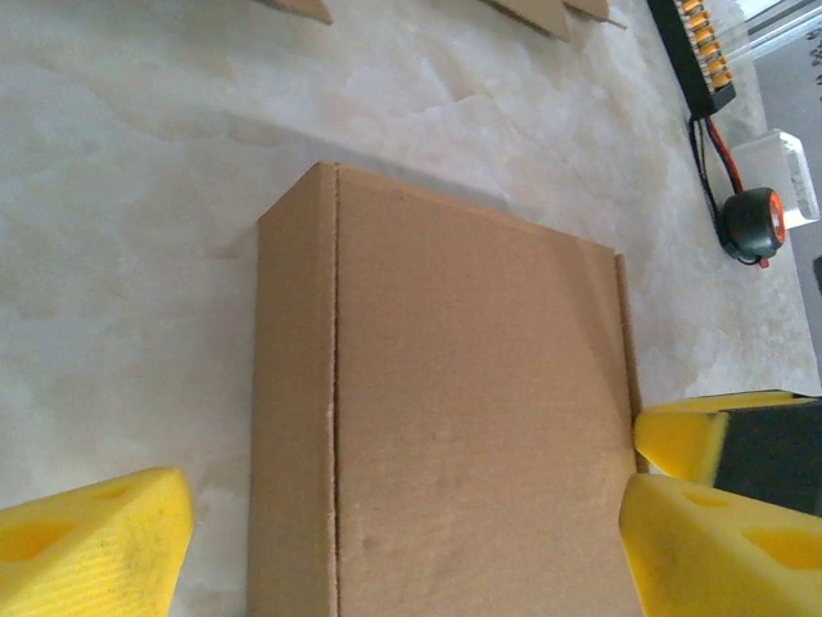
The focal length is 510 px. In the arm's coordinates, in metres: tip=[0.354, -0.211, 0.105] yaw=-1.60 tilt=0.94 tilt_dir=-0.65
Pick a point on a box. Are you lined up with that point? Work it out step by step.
Box: at (443, 463)
Where the gripper would land, going straight down: (234, 476)
Gap right in the image: about 0.046 m
Gap up in the image: about 0.004 m
Image right, in the arm's axes = (cos(yaw), sin(yaw)) = (cos(-1.60), sin(-1.60)) = (-0.029, -1.000)
Image up, in the arm's axes = (-sin(yaw), cos(yaw)) = (1.000, -0.029)
Move = gap right * image right + gap up * image up = 0.046 * (-0.029, -1.000) + 0.004 * (1.000, -0.029) = (0.003, -0.046) m
New position = tip + move = (0.354, -0.211) + (0.003, -0.046) = (0.357, -0.257) m
Length of the move = sqrt(0.003^2 + (-0.046)^2) = 0.046 m
Lined up (within 0.02 m)? 0.046 >= 0.02, so no
